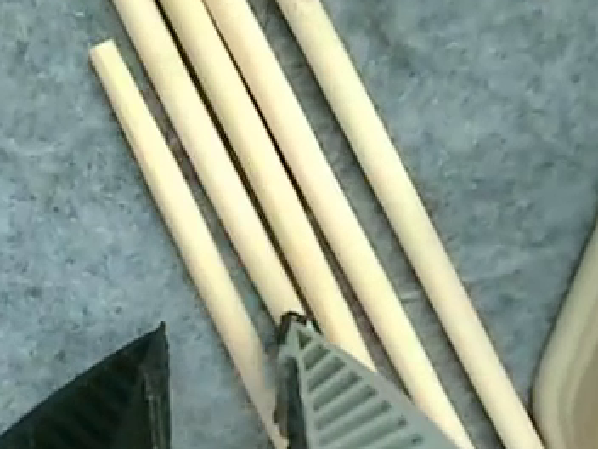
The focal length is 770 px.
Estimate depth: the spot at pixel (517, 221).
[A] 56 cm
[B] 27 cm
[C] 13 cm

[C] 13 cm

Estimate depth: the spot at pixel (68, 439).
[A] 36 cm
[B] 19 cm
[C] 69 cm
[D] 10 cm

[D] 10 cm

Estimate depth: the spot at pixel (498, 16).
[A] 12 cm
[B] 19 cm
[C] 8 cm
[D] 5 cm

[A] 12 cm

